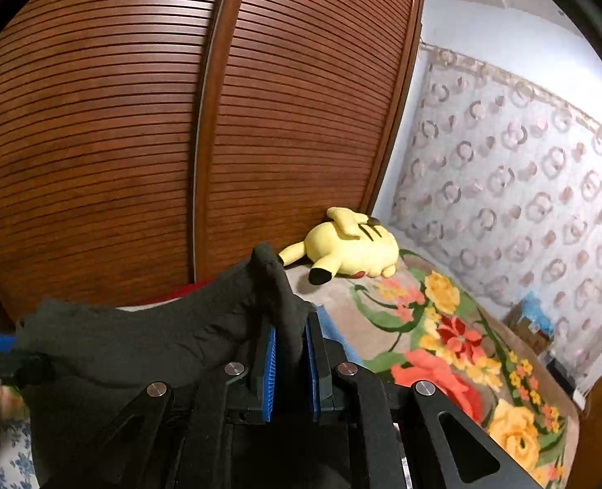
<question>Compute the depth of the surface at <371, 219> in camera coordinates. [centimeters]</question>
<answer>About 104.0 centimeters</answer>
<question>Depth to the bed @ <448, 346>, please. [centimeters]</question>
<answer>About 70.3 centimeters</answer>
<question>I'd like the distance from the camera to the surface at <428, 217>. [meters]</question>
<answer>About 1.739 meters</answer>
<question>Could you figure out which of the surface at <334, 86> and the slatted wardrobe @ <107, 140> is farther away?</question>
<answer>The surface at <334, 86></answer>
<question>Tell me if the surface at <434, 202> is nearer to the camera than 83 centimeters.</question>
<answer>Nope</answer>
